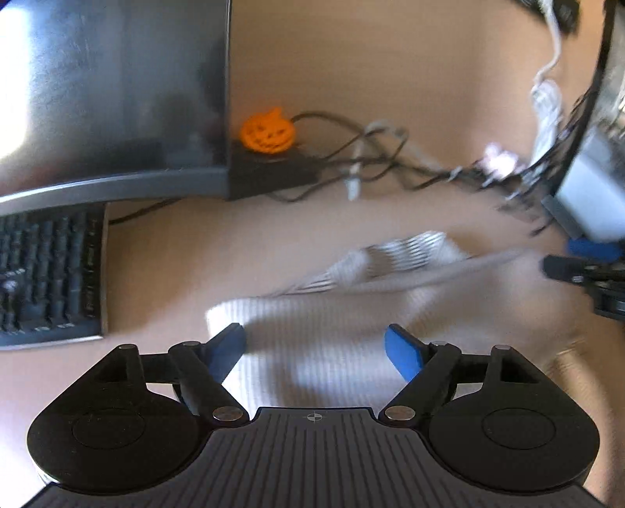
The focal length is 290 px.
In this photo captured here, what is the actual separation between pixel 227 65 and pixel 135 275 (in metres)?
0.183

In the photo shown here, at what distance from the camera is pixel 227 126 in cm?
13.3

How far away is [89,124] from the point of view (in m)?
0.115

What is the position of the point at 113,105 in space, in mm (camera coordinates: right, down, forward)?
(-108, -81, 112)

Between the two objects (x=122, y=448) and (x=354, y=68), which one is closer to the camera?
(x=122, y=448)

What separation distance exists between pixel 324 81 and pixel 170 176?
0.222 m

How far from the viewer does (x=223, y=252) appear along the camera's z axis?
0.242 m

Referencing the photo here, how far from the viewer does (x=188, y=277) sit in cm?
21.9

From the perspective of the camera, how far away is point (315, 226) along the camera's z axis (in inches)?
10.89

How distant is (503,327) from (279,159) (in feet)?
0.835

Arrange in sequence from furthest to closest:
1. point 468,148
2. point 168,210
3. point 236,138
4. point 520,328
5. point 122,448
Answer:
point 468,148, point 236,138, point 168,210, point 520,328, point 122,448

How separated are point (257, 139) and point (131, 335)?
219 millimetres

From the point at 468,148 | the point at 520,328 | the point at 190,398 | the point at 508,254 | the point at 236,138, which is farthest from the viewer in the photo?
the point at 468,148

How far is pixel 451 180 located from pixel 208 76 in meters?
0.337

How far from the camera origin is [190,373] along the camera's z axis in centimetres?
7.6

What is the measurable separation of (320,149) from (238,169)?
109 millimetres

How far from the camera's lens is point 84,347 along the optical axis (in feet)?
0.522

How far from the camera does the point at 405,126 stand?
1.082 ft

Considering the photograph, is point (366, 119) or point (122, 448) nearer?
point (122, 448)

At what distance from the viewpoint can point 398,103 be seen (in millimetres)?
307

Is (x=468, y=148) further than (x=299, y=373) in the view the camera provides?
Yes

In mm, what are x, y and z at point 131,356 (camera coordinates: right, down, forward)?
(-61, 33, 79)

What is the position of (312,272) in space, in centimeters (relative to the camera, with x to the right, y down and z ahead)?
(-0.2, 1.3, 23.7)
